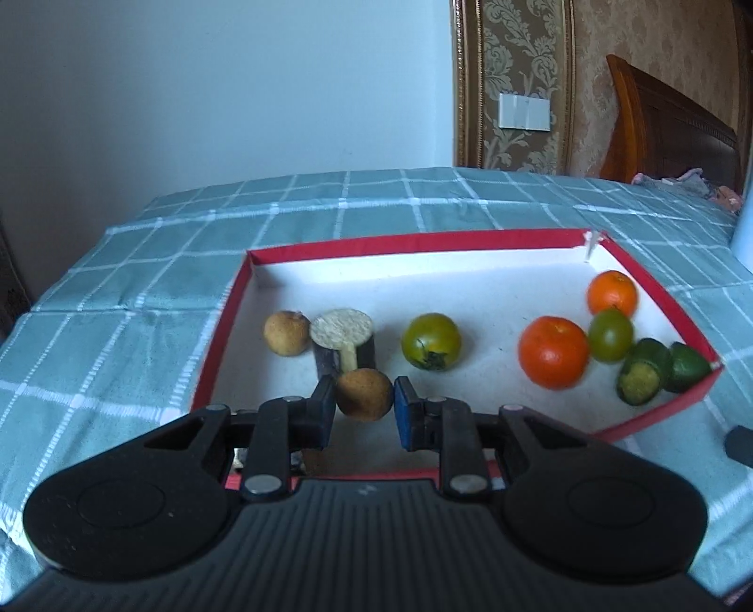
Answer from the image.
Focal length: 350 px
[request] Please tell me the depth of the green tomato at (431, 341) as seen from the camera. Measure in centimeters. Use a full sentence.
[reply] The green tomato at (431, 341) is at a depth of 18.4 centimeters.
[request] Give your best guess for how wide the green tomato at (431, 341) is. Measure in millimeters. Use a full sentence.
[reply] A grasp on the green tomato at (431, 341) requires a jaw opening of about 34 millimeters.
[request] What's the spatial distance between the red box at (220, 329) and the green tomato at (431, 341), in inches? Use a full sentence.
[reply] A string stretched from the red box at (220, 329) to the green tomato at (431, 341) would measure 4.8 inches.
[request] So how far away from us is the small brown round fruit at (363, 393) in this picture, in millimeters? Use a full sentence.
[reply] Along the camera's viewing axis, the small brown round fruit at (363, 393) is 135 millimeters out.
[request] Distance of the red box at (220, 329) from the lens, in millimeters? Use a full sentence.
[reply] The red box at (220, 329) is at a depth of 197 millimeters.
